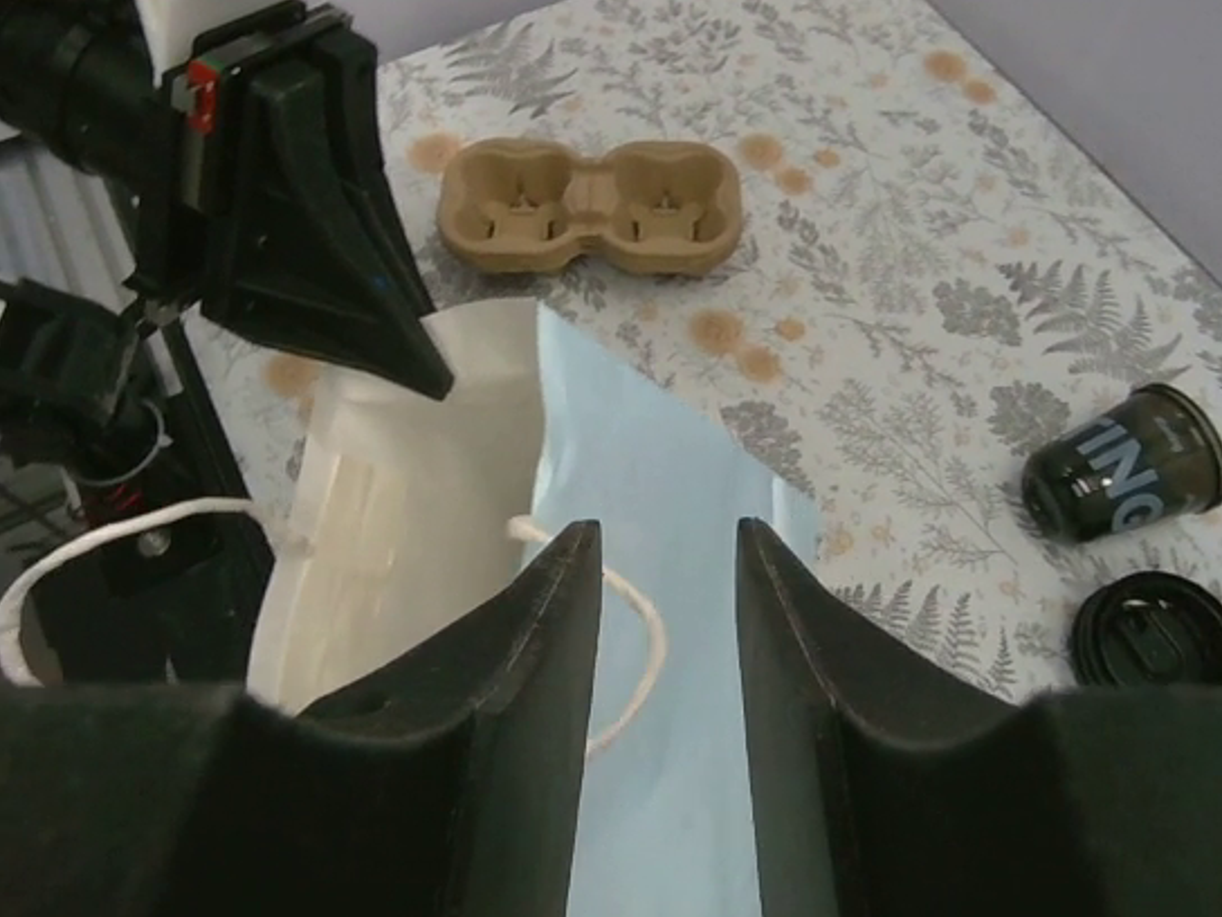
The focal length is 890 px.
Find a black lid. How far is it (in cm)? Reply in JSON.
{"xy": [1151, 630], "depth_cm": 52.5}
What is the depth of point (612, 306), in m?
0.66
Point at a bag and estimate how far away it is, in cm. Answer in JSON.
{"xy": [551, 432], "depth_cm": 27.4}
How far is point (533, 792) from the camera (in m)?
0.08
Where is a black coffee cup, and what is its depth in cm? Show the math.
Position in the image: (1140, 466)
Endpoints: (1108, 411), (1137, 526)
Size in pixels = √((1137 − 1108)² + (526 − 411)²) = 119 px
Actual size ≈ 7.3 cm
Distance from the camera = focal length × actual size ÷ size in pixels = 890 × 7.3 ÷ 119 = 54.6 cm
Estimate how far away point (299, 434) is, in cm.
60.1
